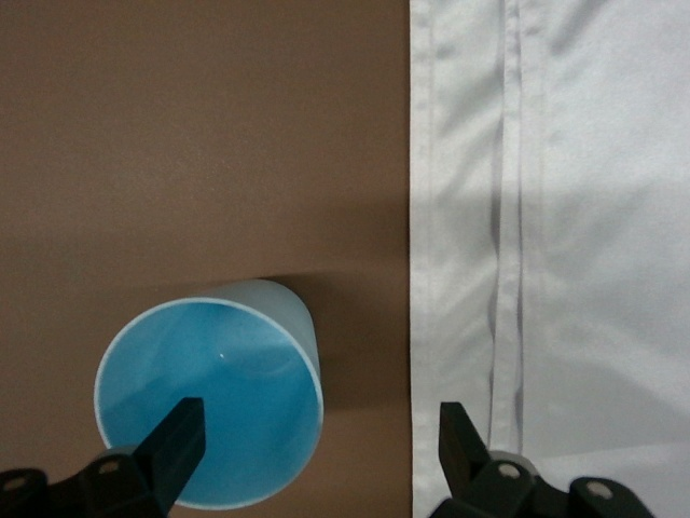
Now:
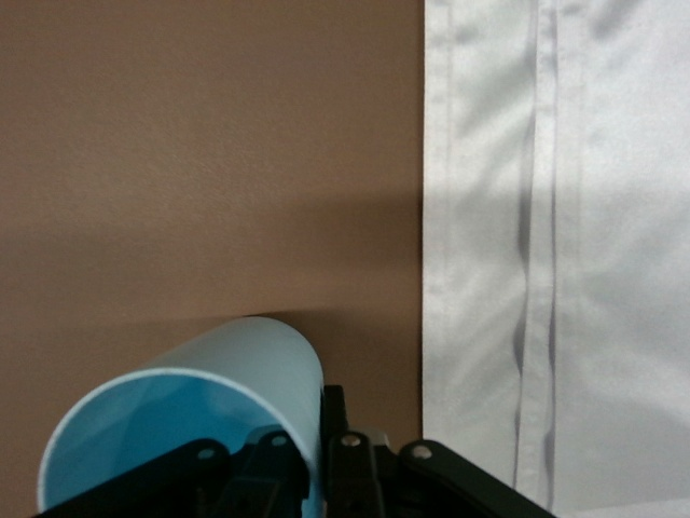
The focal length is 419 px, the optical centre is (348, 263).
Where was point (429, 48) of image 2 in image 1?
[414, 62]
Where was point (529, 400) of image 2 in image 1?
[501, 362]
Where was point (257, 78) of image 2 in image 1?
[269, 88]
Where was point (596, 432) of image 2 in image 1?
[559, 389]
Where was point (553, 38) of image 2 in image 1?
[518, 54]
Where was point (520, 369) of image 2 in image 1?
[493, 335]
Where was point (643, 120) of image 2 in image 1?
[594, 123]
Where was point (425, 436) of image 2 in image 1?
[413, 391]
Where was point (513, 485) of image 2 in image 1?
[488, 434]
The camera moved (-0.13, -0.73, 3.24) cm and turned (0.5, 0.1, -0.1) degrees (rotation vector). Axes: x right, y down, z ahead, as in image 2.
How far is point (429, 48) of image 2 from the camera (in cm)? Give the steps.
Match in image 1: (414, 62)
Lens distortion: small
With the camera's turn undone = (414, 62) rotated by (-0.5, -0.1, 0.1) degrees = (413, 67)
Shift in y = 67 − 48 = 19 px
Pixels from centre = 67 − 263 = -196 px
Depth = (focal length × move down − pixels from centre × move ahead) ÷ shift = (419 × (-0.73) − (-196) × 3.24) ÷ 19 = (-305.87 − (-635.04)) ÷ 19 = 329.17 ÷ 19 = 17.3 cm
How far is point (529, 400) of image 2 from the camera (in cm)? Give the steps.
Match in image 1: (501, 362)
Lens distortion: small
With the camera's turn undone = (501, 362) rotated by (-0.5, -0.1, 0.1) degrees = (500, 366)
Shift in y = 366 − 400 = -34 px
Pixels from centre = 366 − 263 = 103 px
Depth = (focal length × move down − pixels from centre × move ahead) ÷ shift = (419 × (-0.73) − 103 × 3.24) ÷ (-34) = (-305.87 − 333.72) ÷ (-34) = -639.59 ÷ (-34) = 18.8 cm
